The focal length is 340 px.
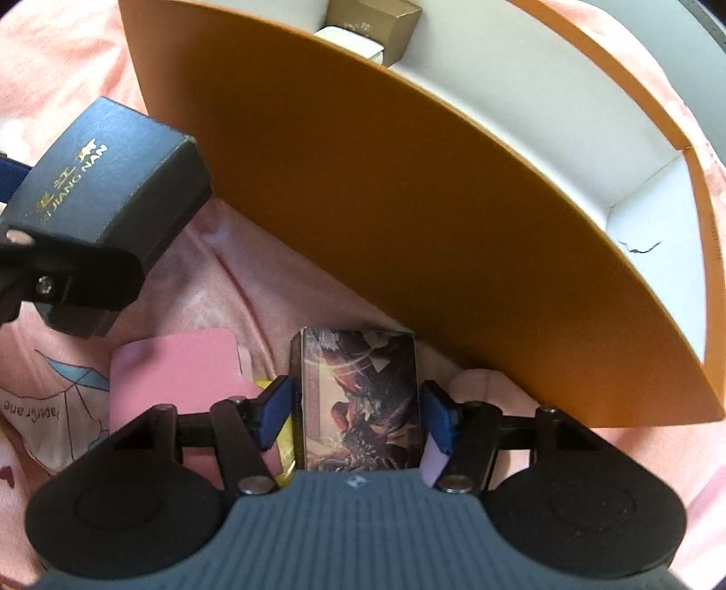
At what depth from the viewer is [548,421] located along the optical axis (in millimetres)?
77

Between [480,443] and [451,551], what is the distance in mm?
36

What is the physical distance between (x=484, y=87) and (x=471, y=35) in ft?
0.144

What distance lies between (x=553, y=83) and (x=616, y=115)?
1.93 inches

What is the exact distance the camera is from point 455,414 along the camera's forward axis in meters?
0.093

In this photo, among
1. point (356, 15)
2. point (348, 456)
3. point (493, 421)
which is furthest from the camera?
point (356, 15)

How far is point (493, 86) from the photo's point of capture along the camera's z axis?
19.8 centimetres

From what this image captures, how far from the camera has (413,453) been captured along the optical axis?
0.401 feet

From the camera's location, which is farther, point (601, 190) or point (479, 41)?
point (601, 190)

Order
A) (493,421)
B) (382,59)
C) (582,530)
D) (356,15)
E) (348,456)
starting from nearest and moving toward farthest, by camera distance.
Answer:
1. (582,530)
2. (493,421)
3. (348,456)
4. (356,15)
5. (382,59)

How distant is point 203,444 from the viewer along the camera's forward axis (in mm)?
83

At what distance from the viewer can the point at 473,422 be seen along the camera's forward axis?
84 mm

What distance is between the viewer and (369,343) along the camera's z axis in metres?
0.136

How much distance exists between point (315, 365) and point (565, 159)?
23.6cm

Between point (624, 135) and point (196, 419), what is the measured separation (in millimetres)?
283

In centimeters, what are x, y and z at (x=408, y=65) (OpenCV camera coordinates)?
(3.7, -18.4, 21.1)

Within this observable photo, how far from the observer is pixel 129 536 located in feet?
0.117

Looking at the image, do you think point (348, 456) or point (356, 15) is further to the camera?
point (356, 15)

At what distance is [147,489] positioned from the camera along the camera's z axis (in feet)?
0.155

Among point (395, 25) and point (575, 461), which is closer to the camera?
point (575, 461)

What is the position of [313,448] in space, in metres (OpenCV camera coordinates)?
(-0.017, 0.052, 0.115)

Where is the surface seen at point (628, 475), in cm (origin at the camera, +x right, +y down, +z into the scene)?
(5.5, 3.5, 4.7)

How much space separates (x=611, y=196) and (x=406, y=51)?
0.198m
